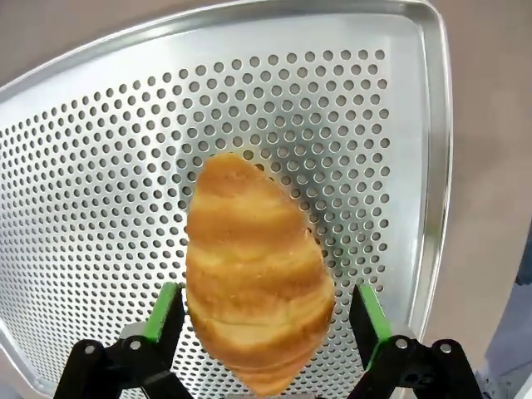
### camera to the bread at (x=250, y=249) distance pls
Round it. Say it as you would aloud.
eleven centimetres

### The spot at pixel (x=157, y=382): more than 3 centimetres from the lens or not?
yes

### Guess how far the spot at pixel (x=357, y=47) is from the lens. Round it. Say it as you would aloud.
twelve centimetres

